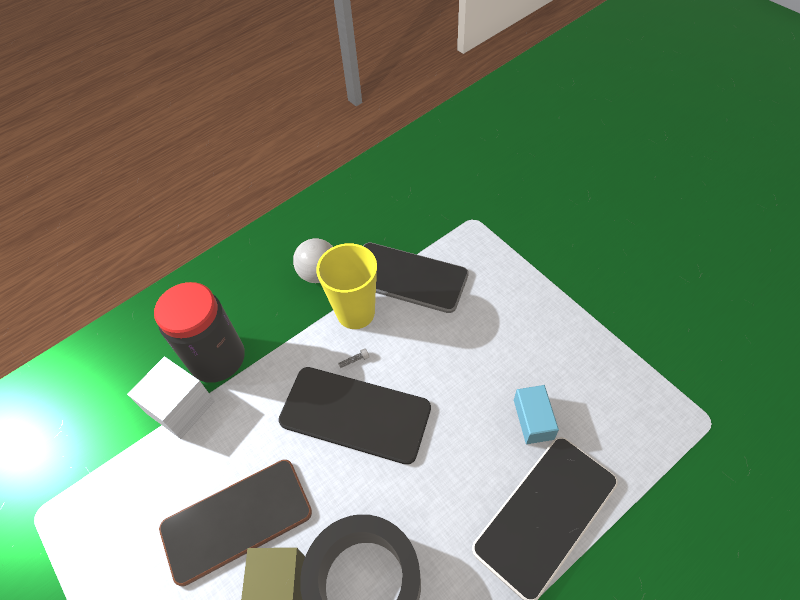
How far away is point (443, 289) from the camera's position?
0.753 meters

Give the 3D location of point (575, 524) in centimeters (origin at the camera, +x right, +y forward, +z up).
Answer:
(17.3, 59.2, -22.2)

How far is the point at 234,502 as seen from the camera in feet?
2.032

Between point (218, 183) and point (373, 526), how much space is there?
5.748 ft

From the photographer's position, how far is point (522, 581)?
566 mm

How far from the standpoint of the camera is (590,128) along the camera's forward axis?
91.4 cm

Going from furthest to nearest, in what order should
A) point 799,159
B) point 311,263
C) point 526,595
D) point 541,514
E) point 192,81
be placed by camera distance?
point 192,81 > point 799,159 > point 311,263 > point 541,514 > point 526,595

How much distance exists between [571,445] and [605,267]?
252 mm

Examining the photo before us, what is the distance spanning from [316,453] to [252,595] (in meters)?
0.157

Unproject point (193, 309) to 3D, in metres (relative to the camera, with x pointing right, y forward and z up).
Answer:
(-0.213, 0.620, -0.010)

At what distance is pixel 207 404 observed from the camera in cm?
68.2

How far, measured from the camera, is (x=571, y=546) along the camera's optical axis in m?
0.581

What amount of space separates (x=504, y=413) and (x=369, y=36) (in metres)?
2.236

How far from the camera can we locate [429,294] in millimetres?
750

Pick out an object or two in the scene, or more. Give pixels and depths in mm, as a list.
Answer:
- block [535,414]: 632 mm
- cube [172,397]: 637 mm

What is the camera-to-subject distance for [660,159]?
87.2 centimetres

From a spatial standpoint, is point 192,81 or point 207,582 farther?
point 192,81

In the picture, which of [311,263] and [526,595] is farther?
[311,263]
